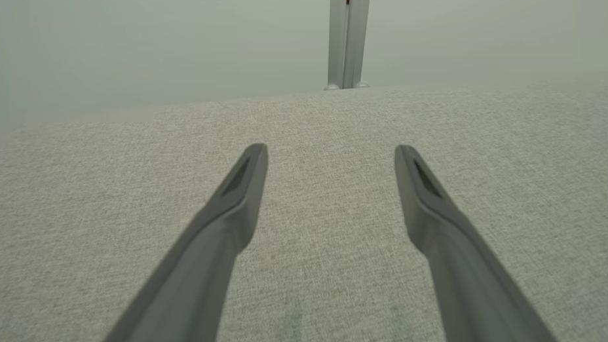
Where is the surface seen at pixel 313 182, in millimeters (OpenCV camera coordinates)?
(7, 7, 225)

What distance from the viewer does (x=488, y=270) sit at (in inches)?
2.48

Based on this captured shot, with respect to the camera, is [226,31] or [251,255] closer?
[251,255]

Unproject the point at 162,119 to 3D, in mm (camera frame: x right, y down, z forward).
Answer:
(-133, -49, 305)

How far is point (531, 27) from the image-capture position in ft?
2.180

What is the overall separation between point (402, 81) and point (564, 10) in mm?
409

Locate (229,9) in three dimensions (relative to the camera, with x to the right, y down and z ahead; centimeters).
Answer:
(-13.2, -28.8, 54.9)

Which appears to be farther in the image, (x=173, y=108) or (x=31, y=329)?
(x=173, y=108)

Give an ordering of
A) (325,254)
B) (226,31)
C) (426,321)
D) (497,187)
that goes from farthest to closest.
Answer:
(226,31) > (497,187) > (325,254) > (426,321)

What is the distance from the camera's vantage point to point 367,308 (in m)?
0.158

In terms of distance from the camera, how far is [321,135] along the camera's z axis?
272 millimetres

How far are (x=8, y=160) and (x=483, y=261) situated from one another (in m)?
0.340

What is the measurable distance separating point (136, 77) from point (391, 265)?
23.80 inches

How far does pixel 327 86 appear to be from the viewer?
0.675 m

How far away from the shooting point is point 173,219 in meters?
0.203

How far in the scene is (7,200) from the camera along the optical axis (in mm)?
223

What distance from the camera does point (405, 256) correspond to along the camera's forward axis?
17.8cm

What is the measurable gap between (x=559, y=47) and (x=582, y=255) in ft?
2.609

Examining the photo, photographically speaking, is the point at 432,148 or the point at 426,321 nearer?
the point at 426,321

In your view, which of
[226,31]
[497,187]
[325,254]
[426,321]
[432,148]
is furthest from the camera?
[226,31]

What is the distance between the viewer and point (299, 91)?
0.673 m

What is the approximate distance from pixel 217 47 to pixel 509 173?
21.02 inches

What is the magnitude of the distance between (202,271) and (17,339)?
14.6 cm
